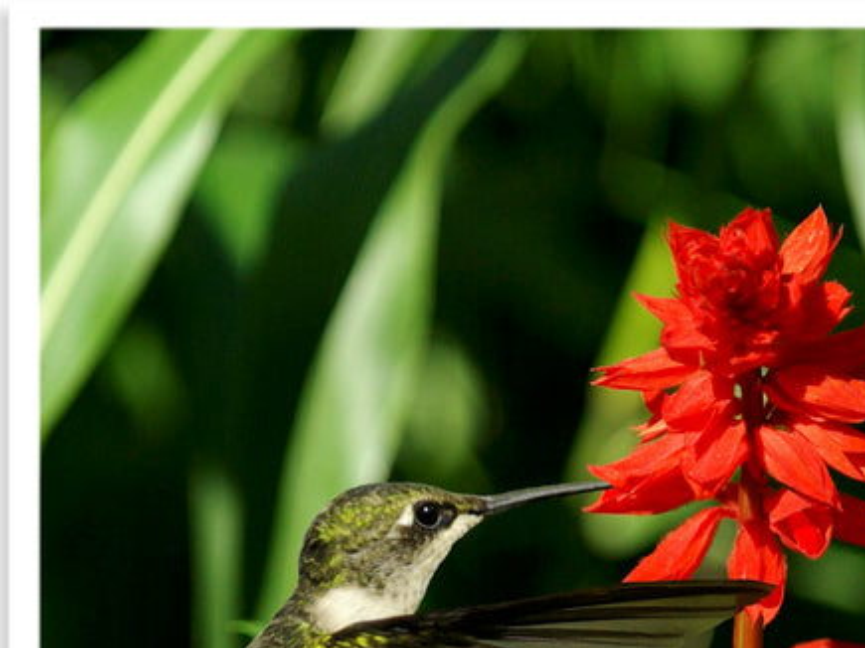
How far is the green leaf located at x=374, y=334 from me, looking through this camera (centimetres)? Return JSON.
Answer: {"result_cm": 31.5}
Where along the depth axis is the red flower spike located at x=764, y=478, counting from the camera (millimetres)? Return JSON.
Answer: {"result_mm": 249}
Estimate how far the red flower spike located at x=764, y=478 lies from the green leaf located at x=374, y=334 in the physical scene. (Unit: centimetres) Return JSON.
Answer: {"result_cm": 8.5}
